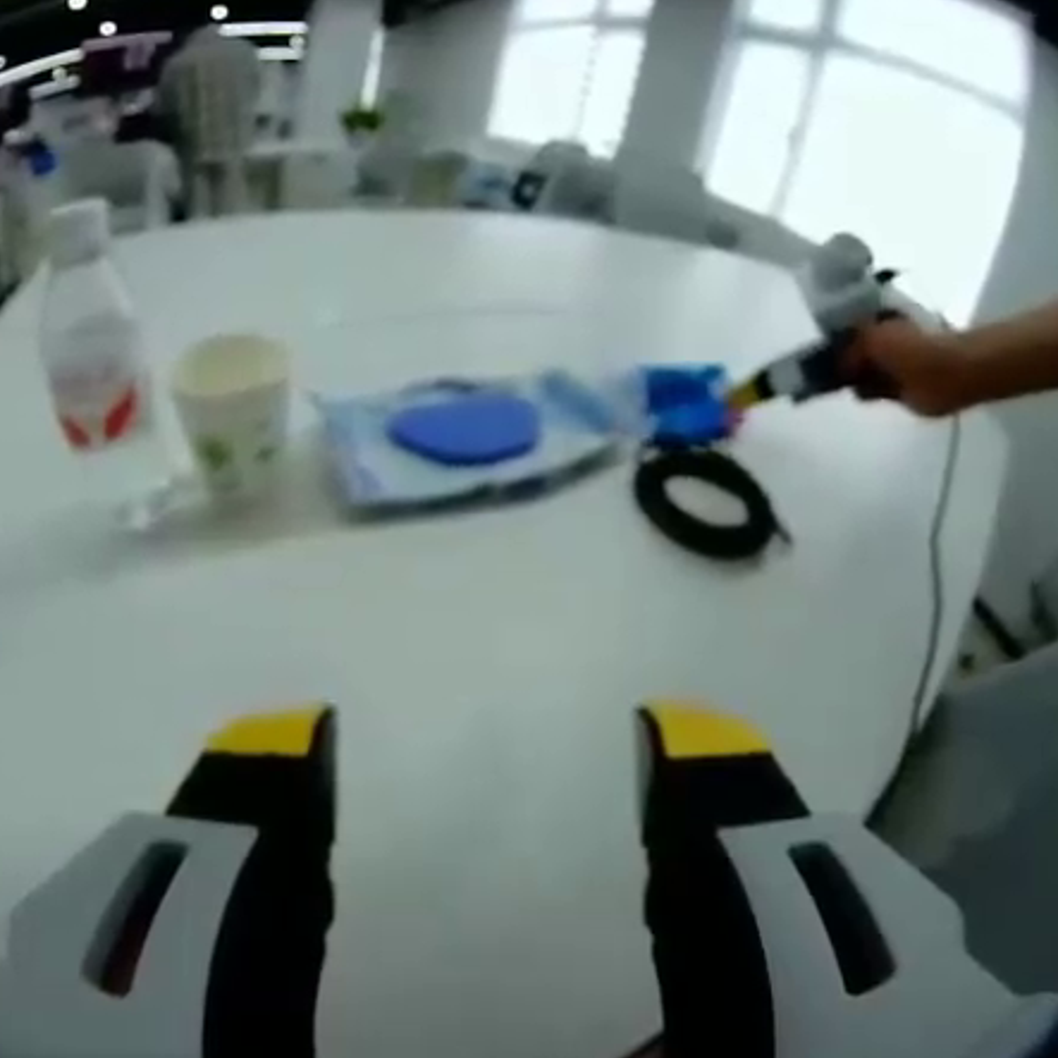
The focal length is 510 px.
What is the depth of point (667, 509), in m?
0.304
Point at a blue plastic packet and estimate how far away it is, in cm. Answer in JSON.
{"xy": [677, 402], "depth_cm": 40.0}
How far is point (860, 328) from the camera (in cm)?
28.9
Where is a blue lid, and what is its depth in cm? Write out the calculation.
Location: (466, 435)
Endpoints: (388, 426), (540, 426)
Size in the image = 540 − 388 = 152 px
Actual size ≈ 10.1 cm
Distance = focal length × actual size / size in the image = 510 × 10.1 / 152 = 33.9 cm
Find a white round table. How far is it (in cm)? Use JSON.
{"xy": [414, 634], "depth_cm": 22.1}
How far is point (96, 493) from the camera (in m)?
0.244
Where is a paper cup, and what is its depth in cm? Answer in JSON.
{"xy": [237, 411], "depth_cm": 21.5}
